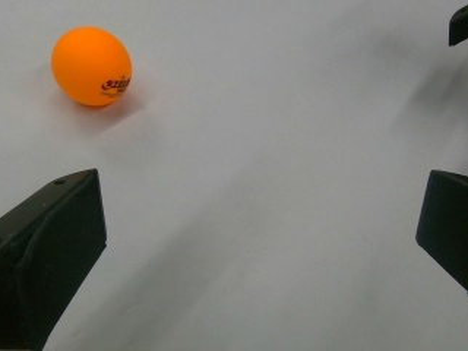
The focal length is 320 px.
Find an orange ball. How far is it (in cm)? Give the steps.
Position in the image: (92, 66)
Endpoints: (65, 92), (117, 40)
Size in pixels = sqrt((117 - 65)^2 + (92 - 40)^2) = 74 px
True size: about 3.9 cm
Distance = focal length * true size / size in pixels = 320 * 3.9 / 74 = 16.9 cm
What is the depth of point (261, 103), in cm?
21.2
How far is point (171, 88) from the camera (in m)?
0.201
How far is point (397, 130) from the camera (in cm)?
22.8
